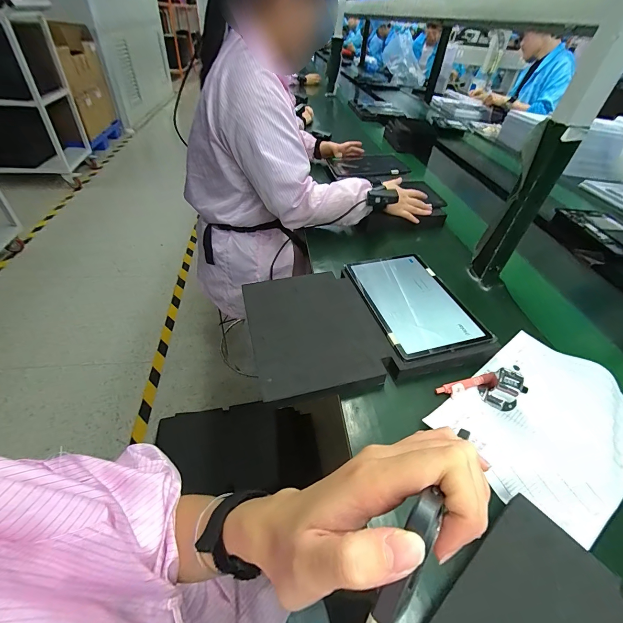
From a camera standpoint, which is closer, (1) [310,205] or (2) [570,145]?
(2) [570,145]

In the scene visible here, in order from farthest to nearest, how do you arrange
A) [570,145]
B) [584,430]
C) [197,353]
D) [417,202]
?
1. [197,353]
2. [417,202]
3. [570,145]
4. [584,430]

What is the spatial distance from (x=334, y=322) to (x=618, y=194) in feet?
4.746

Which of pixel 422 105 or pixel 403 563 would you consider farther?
pixel 422 105

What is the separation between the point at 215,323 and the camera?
156.7cm

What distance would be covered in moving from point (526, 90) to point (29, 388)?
3333 millimetres

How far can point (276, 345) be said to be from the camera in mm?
499

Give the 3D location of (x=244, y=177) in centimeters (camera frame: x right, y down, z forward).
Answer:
(-16.9, -33.8, 78.6)

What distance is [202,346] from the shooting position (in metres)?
1.477

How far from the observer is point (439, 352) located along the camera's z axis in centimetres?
49.5

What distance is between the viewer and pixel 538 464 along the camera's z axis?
16.08 inches

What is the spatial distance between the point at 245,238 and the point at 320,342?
534 millimetres

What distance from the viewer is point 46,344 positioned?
5.149 ft

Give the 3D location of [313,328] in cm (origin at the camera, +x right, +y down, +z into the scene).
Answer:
(0.4, 2.9, 51.5)

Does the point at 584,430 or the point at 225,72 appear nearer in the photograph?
the point at 584,430

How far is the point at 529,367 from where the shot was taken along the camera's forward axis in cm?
51.2

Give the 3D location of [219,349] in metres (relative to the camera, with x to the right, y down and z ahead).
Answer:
(-0.435, 0.177, 1.471)

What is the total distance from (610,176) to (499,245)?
130.5 centimetres

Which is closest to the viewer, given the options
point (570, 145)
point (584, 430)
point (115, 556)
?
point (115, 556)

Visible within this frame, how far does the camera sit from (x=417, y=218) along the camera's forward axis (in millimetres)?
818

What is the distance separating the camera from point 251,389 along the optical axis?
1.288 meters

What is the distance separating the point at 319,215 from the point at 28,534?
687 mm

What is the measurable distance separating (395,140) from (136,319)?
5.037 feet
